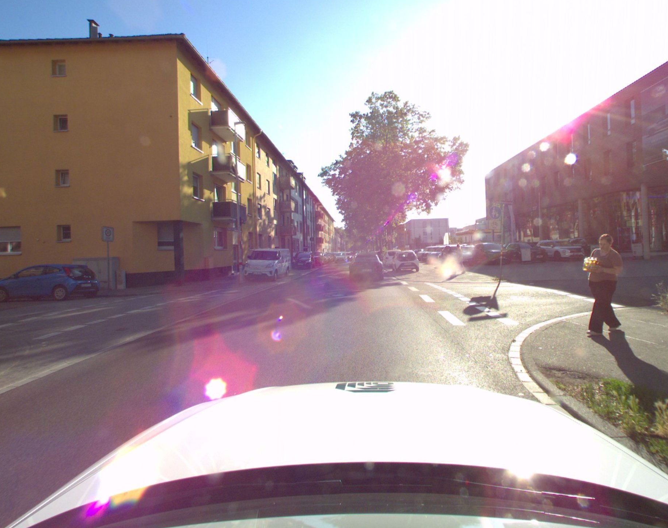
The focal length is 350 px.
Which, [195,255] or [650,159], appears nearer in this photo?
[195,255]

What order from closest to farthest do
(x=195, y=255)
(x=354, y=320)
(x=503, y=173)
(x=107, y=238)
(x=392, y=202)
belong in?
(x=354, y=320), (x=107, y=238), (x=195, y=255), (x=392, y=202), (x=503, y=173)

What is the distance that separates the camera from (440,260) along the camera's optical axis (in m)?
31.6

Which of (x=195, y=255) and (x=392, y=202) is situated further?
(x=392, y=202)

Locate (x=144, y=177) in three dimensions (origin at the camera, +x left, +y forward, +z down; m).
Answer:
(9.55, 18.63, -4.39)

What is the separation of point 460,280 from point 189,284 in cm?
1376

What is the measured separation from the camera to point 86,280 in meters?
15.5

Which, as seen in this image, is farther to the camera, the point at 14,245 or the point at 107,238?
the point at 14,245

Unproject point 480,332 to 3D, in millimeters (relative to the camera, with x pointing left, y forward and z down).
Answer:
(-2598, 6138, 1191)

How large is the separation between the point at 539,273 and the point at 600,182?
719 inches

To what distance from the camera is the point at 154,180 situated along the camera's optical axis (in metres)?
18.6

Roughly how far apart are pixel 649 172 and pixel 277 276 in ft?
87.2

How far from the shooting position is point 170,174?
60.7 feet

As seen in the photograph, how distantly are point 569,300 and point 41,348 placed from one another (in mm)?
11729

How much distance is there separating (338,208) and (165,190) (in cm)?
3047

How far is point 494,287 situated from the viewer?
1253 centimetres

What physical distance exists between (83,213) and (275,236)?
2134 centimetres

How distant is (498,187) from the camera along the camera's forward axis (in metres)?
49.5

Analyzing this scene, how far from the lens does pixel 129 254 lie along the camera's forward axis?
62.0 feet

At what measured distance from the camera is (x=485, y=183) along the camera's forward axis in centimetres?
5459

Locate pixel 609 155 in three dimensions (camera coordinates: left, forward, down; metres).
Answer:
(-22.77, 27.24, -8.83)

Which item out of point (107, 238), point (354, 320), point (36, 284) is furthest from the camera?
point (107, 238)

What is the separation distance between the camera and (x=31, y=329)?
8.96 m
